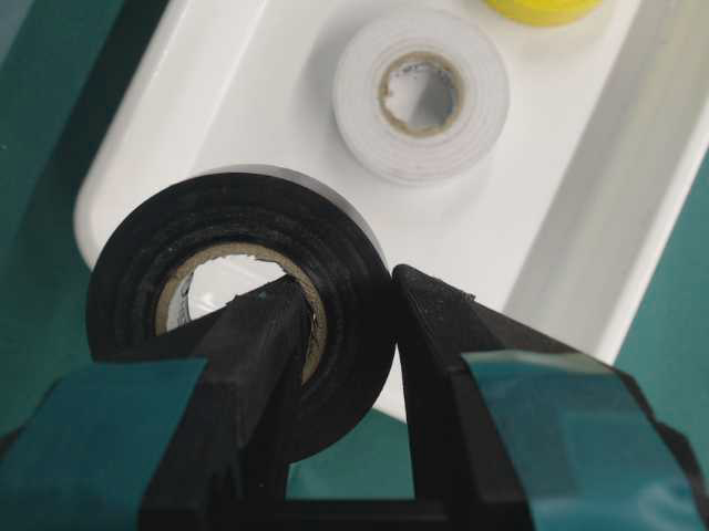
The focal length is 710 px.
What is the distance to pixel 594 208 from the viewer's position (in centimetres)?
32.0

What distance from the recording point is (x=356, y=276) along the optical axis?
0.475 ft

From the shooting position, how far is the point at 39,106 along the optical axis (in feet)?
1.057

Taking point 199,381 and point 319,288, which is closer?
point 199,381

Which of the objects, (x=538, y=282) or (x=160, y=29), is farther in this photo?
(x=538, y=282)

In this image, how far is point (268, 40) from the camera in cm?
32.7

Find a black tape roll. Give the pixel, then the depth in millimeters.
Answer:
(223, 221), 143 millimeters

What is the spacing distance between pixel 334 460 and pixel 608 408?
0.835 ft

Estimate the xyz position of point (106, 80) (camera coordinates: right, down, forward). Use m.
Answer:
(-0.109, -0.083, 0.323)

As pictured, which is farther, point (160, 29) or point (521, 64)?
point (521, 64)

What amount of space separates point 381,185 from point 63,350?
0.537 feet

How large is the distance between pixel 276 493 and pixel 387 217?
213 mm

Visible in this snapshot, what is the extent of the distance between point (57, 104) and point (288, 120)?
10.6cm

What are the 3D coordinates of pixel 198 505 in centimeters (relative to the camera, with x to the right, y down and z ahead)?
(-1.5, 2.5, 7.1)

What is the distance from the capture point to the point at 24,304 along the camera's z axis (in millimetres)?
321

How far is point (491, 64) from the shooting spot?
0.998 ft

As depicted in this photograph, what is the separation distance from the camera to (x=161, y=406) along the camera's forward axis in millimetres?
83

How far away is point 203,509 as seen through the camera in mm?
72
